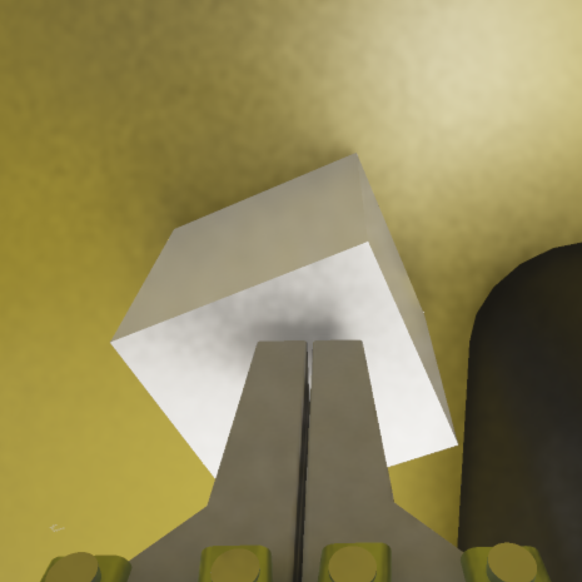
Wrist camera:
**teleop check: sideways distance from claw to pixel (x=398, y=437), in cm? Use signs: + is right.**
1.7

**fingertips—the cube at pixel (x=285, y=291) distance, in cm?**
1.7

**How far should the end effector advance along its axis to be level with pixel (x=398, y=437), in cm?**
1.0

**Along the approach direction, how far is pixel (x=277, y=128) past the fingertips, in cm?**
5.8

